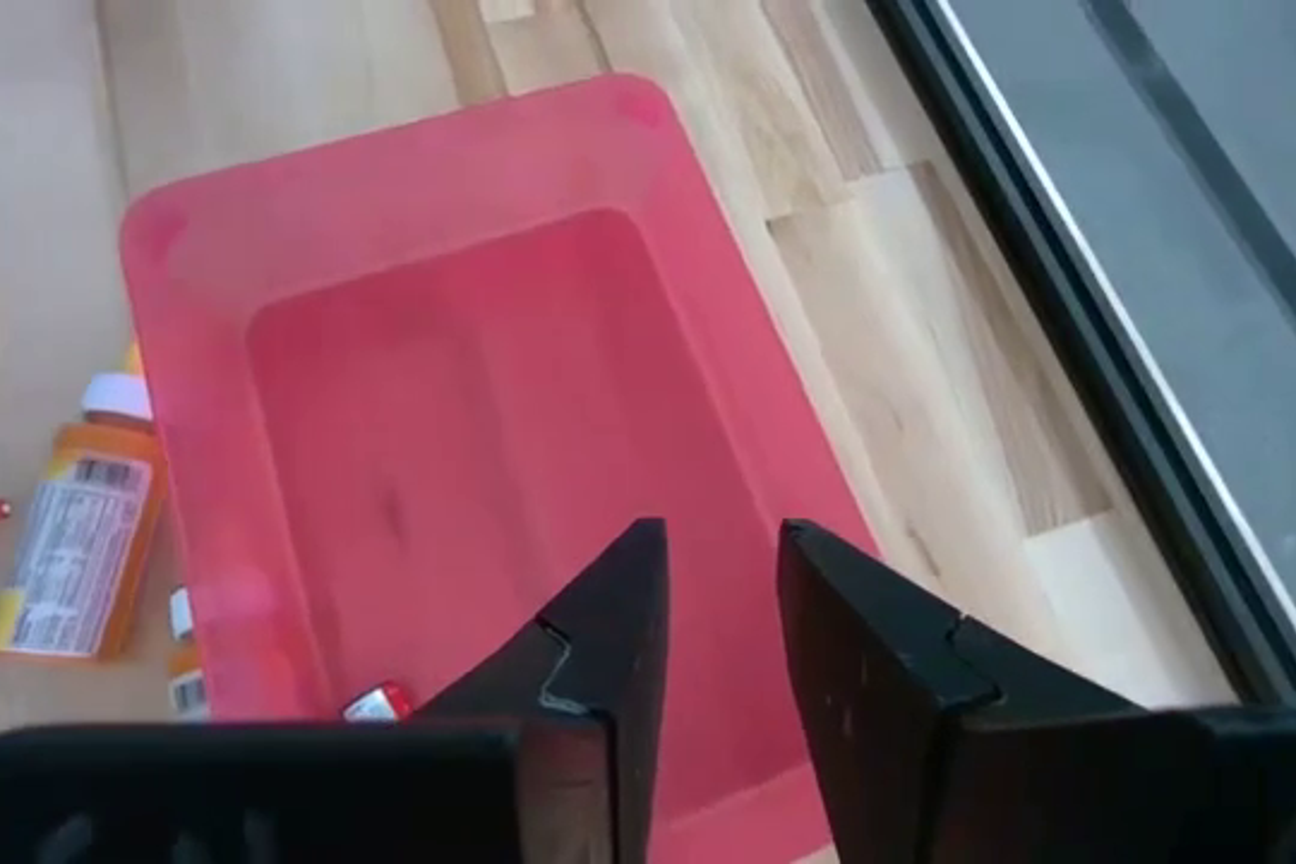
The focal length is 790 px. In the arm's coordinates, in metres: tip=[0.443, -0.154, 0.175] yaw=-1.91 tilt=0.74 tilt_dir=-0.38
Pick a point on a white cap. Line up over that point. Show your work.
White cap: at (116, 392)
Where the gripper would land: (677, 670)
Offset right in the image: about -0.193 m
Offset up in the image: about 0.085 m
Image right, in the arm's axes = (cos(yaw), sin(yaw)) = (cos(-1.91), sin(-1.91)) = (-0.333, -0.943)
Image up, in the arm's axes = (-sin(yaw), cos(yaw)) = (0.943, -0.333)
Move = offset right * image right + offset up * image up = -0.193 * (-0.333, -0.943) + 0.085 * (0.943, -0.333) = (0.144, 0.154) m
Target = tip + move = (0.443, -0.154) + (0.144, 0.154) = (0.587, 0.000) m
Length of the move = sqrt(0.144^2 + 0.154^2) = 0.211 m
Already lined up (within 0.02 m)? 0.211 >= 0.02, so no
